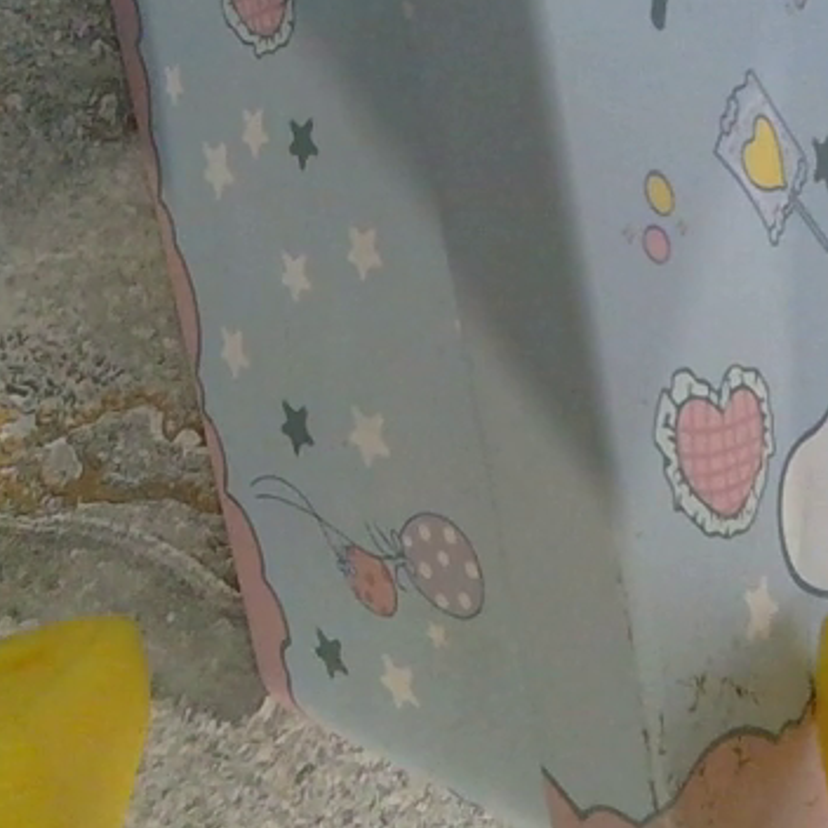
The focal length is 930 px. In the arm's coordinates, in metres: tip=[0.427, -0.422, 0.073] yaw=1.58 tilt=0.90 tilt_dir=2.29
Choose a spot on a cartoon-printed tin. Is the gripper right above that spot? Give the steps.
Cartoon-printed tin: pixel (629, 121)
Where the gripper would land: (473, 668)
Error right in the picture: about -0.007 m, ignoring height (the point only appears right of the landing spot because of the viewpoint)
Error up in the picture: about 0.049 m
Picture right, in the arm's axes = (cos(yaw), sin(yaw)) = (cos(1.58), sin(1.58)) = (-0.009, 1.000)
Picture up, in the arm's axes = (-sin(yaw), cos(yaw)) = (-1.000, -0.009)
Move = error right * picture right + error up * picture up = -0.007 * (-0.009, 1.000) + 0.049 * (-1.000, -0.009) = (-0.049, -0.007) m
Goal = tip + move = (0.427, -0.422) + (-0.049, -0.007) = (0.378, -0.429) m
Length of the move = sqrt((-0.049)^2 + (-0.007)^2) = 0.049 m
Lined up (within 0.02 m)? 0.049 >= 0.02, so no
